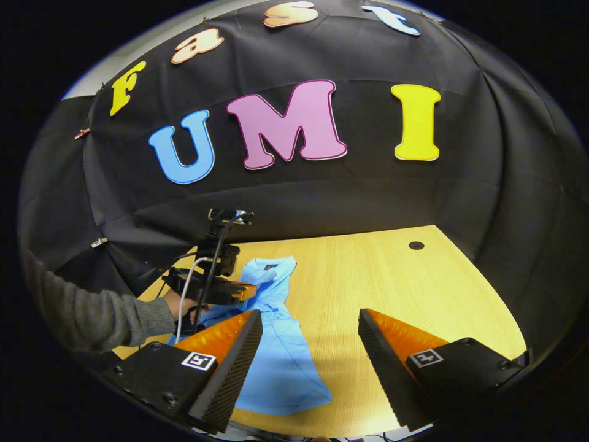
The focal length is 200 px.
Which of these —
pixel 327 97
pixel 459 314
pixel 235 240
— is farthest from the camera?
pixel 235 240

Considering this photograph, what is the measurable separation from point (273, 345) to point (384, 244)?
477 millimetres

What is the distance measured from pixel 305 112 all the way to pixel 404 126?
0.308 m

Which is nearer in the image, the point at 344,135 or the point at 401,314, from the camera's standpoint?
the point at 401,314

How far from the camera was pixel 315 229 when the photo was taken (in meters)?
0.729

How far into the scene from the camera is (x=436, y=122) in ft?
1.429

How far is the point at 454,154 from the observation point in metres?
0.480

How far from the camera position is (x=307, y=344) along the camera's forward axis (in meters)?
0.298

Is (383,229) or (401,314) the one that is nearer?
(401,314)

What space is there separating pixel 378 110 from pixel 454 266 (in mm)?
548

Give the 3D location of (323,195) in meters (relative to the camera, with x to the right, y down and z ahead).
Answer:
(0.095, -0.097, 0.647)

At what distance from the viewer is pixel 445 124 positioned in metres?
0.431

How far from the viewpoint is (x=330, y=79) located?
1.403 ft

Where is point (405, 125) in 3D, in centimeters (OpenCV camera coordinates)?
(33.5, -34.0, 47.0)

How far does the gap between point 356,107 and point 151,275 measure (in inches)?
47.65

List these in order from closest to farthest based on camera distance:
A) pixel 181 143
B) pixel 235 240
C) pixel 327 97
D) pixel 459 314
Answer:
1. pixel 459 314
2. pixel 327 97
3. pixel 181 143
4. pixel 235 240

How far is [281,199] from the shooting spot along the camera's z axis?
2.203 feet

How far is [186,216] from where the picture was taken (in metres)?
0.738

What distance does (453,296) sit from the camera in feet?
0.962

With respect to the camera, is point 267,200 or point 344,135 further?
point 267,200

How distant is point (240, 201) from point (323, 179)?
0.307 meters

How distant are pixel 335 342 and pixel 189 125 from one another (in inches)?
31.80

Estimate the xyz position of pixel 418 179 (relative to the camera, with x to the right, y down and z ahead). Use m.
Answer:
(0.422, -0.166, 0.564)
